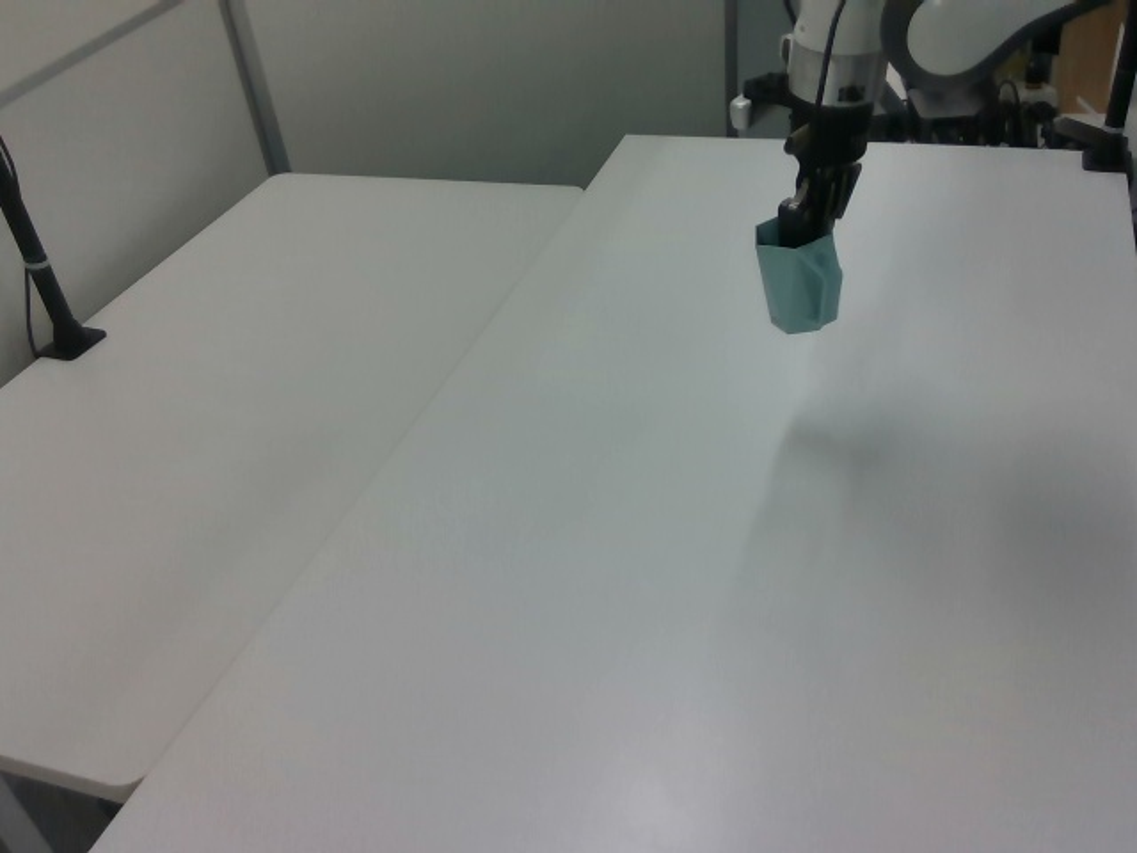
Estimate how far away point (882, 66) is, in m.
0.978
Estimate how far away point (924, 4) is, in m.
0.838
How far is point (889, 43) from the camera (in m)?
0.875
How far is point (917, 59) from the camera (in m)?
0.859
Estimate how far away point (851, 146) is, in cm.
102.2
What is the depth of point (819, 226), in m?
1.092
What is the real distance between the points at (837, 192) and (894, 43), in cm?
23.0
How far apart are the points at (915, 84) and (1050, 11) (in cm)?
11.1
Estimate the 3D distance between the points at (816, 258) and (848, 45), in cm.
23.4
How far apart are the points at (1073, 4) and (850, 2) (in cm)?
18.3
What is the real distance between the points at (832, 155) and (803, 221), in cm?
6.7
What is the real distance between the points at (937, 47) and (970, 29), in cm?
2.7
